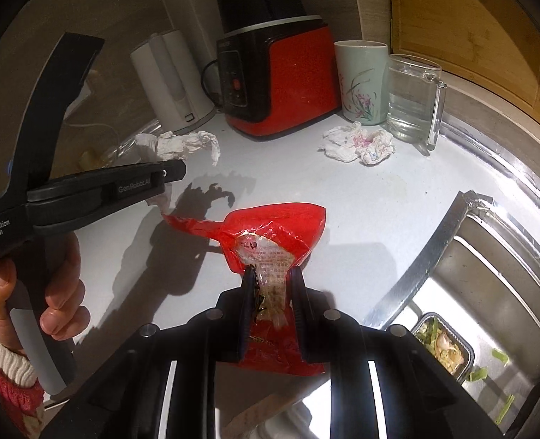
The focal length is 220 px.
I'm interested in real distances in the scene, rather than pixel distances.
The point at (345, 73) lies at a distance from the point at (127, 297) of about 43.4 centimeters.
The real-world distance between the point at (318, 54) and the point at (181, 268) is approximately 36.4 centimeters.
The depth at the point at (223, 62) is 29.4 centimeters.
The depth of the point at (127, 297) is 21.8 centimeters.
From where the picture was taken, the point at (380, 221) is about 20.4 centimeters away.
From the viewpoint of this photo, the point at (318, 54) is 26.5 centimeters away.
